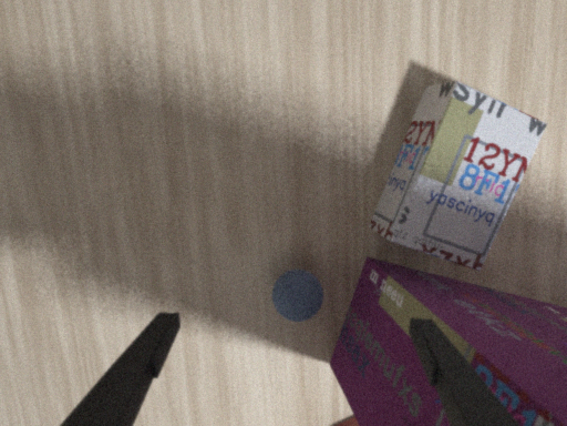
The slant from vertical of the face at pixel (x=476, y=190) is 90°.
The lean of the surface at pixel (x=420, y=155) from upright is 1°.
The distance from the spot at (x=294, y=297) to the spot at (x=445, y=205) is 3.7 inches.
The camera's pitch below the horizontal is 74°.
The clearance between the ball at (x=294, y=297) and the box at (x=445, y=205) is 1.7 inches.
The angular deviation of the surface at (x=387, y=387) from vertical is 0°.
